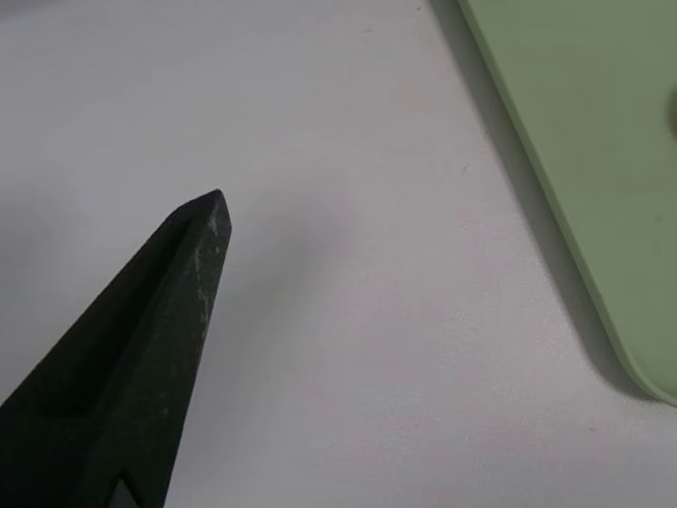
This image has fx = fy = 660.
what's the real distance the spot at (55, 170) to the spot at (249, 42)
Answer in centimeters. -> 7.8
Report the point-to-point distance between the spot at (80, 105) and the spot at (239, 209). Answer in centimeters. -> 6.2
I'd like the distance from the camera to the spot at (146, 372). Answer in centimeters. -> 8.7
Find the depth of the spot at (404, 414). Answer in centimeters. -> 22.6
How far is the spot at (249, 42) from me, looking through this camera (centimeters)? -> 23.4
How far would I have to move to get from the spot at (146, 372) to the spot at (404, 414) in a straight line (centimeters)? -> 15.3
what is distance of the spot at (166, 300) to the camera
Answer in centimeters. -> 9.3
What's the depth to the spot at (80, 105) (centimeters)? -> 22.7
